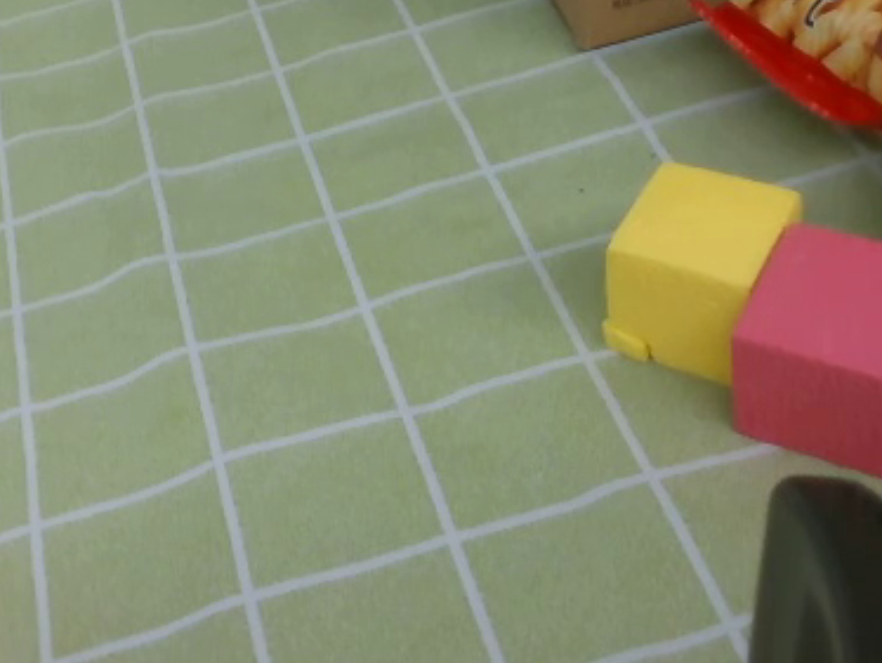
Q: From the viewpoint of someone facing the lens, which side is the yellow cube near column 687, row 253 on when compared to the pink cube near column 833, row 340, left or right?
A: Right
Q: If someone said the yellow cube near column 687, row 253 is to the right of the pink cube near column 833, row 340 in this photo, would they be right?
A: No
